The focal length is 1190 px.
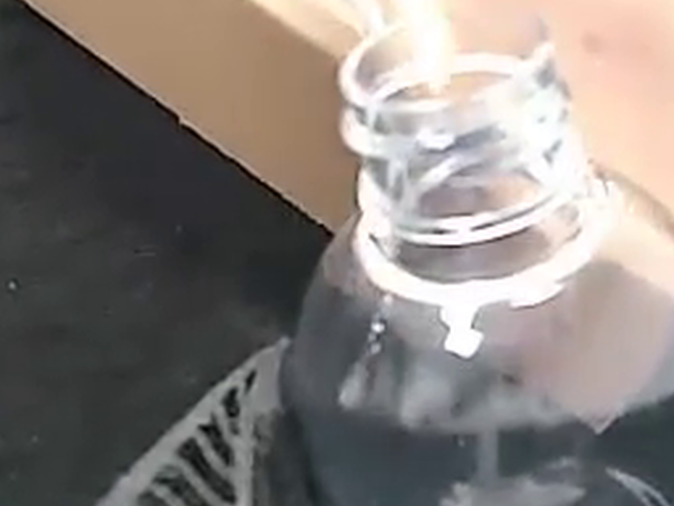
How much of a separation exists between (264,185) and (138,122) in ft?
0.092

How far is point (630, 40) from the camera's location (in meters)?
0.256

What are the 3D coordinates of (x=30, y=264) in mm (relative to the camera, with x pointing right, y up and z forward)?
(-54, -2, 224)

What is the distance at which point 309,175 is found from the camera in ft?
0.714

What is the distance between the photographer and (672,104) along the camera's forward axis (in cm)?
24.7

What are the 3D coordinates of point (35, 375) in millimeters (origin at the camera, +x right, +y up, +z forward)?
(-50, -20, 213)

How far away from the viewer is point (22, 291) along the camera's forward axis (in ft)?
0.725

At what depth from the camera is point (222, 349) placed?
0.709 feet

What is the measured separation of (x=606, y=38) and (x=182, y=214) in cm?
9.9

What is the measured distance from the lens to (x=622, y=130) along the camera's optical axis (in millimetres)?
243

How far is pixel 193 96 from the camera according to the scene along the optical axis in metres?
0.228

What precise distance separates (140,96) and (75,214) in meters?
0.029

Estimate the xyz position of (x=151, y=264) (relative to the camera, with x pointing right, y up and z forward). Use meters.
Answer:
(-0.033, -0.002, 0.224)

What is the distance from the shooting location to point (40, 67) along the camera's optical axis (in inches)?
9.70

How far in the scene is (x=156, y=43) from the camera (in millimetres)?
224
